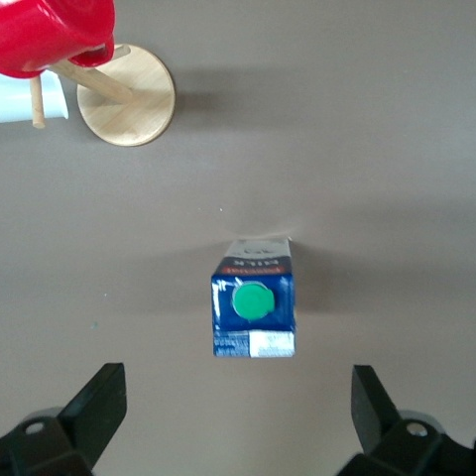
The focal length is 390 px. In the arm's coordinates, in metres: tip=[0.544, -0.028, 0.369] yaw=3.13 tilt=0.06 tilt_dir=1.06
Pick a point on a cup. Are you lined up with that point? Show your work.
Cup: at (5, 96)
Where the gripper would land: (257, 285)
Offset right in the picture ≈ -0.221 m
Offset up in the picture ≈ 0.168 m
Picture right, in the arm's axes = (cos(yaw), sin(yaw)) = (cos(3.13), sin(3.13)) = (-1.000, 0.012)
Picture up, in the arm's axes = (-sin(yaw), cos(yaw)) = (-0.012, -1.000)
Move = offset right × picture right + offset up × picture up = -0.221 × (-1.000, 0.012) + 0.168 × (-0.012, -1.000) = (0.219, -0.171) m
New position = tip + move = (0.544, -0.028) + (0.219, -0.171) = (0.763, -0.199) m
Length of the move = √(0.219² + (-0.171)²) = 0.278 m
Lined up (within 0.02 m)? 0.278 ≥ 0.02, so no
